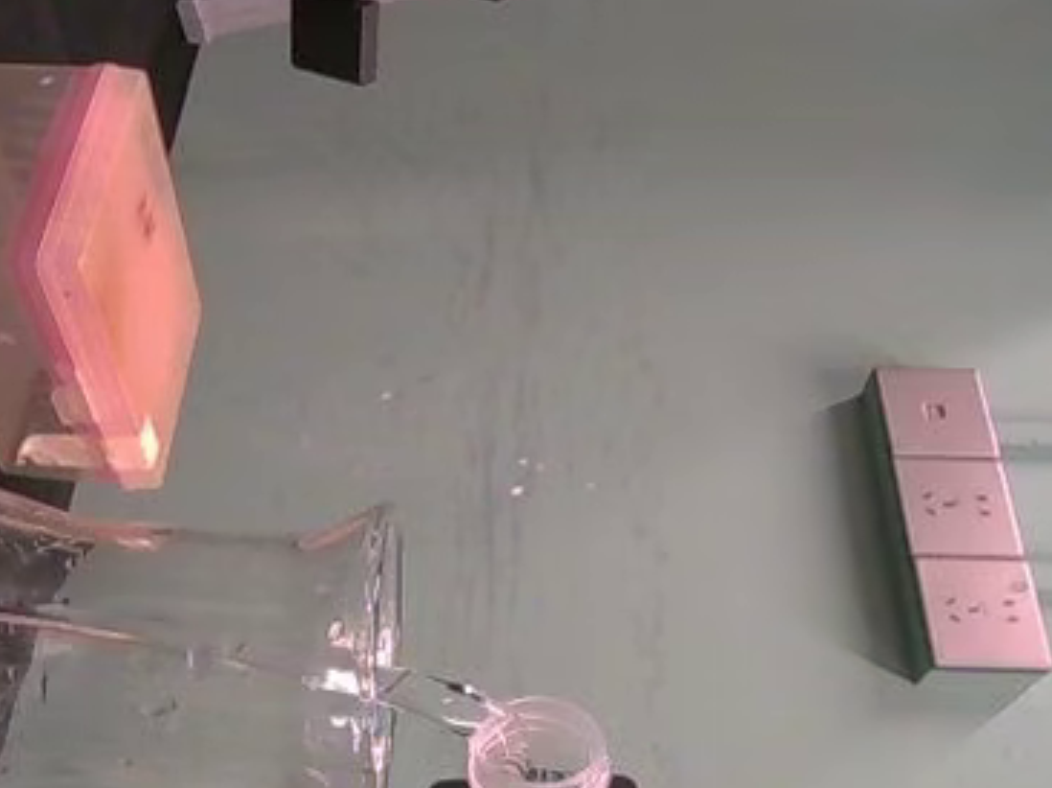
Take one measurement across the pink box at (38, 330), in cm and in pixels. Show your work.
Actual size ≈ 13.0 cm
Edges: (35, 473), (45, 68)
Apparent size = √((45 - 35)² + (473 - 68)²) = 405 px
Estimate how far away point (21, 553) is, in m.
0.139
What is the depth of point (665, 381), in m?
0.928
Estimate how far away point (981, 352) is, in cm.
95.6
